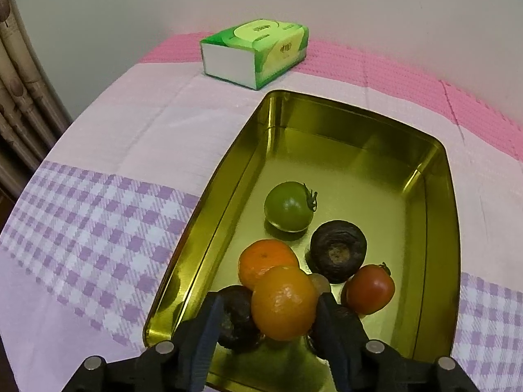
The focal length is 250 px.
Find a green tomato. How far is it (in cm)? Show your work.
Location: (291, 204)
Endpoints: (280, 229), (299, 182)
Size in the image = √((299 − 280)² + (229 − 182)²) = 51 px
True size ≈ 3.6 cm
Distance from the camera = focal length × true size / size in the image = 250 × 3.6 / 51 = 17.6 cm
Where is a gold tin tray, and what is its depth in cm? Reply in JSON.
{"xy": [380, 174], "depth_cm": 22.4}
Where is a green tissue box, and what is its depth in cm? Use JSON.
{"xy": [247, 54], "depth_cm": 24.4}
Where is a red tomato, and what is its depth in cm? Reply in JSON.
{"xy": [368, 289], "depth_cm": 15.0}
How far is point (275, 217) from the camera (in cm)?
17.8
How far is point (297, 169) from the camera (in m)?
0.22
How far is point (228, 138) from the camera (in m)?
0.24
